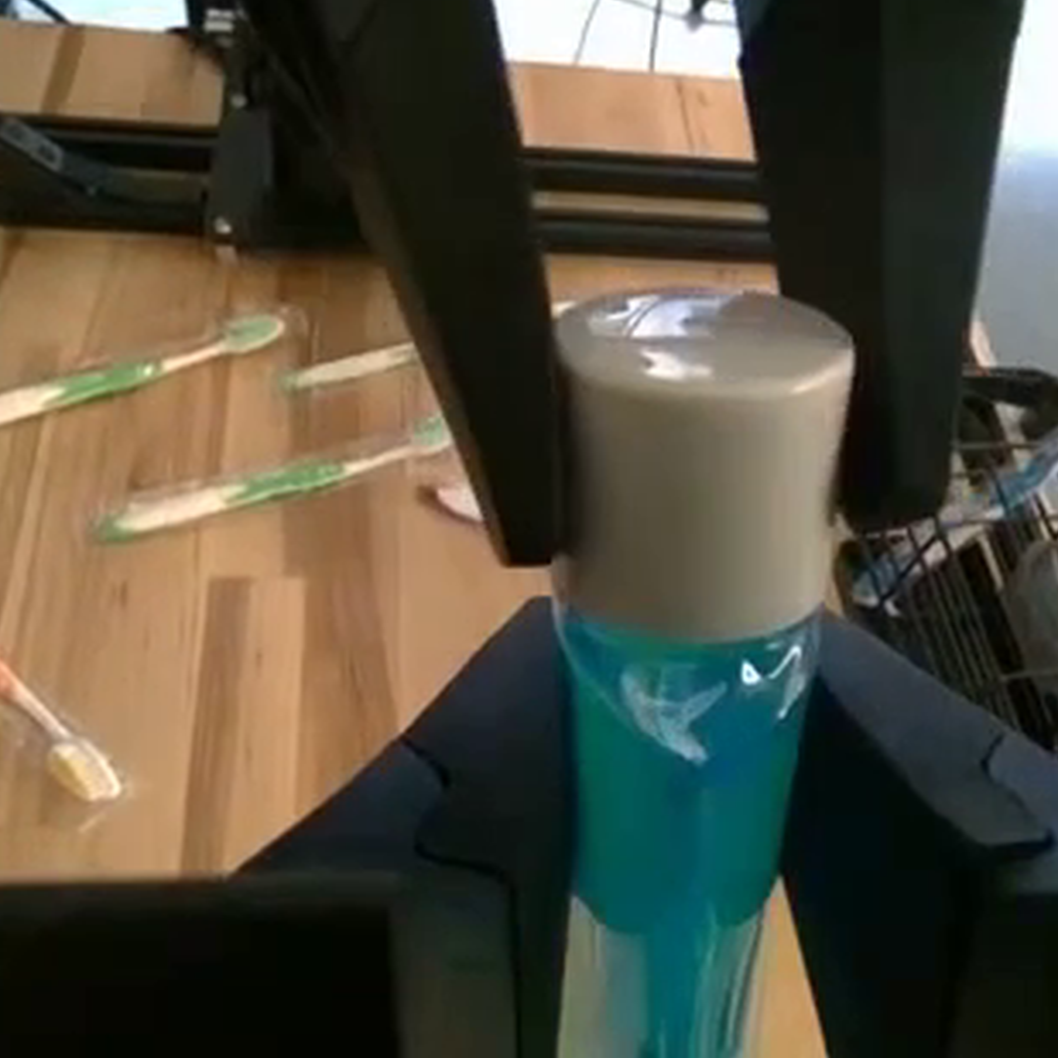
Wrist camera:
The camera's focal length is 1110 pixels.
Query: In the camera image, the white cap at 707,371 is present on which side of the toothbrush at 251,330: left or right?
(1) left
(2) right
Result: (2)
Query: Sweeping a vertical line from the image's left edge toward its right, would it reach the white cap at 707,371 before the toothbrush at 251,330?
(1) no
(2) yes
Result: (1)
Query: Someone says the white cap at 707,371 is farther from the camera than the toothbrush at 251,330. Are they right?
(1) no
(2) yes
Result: (1)
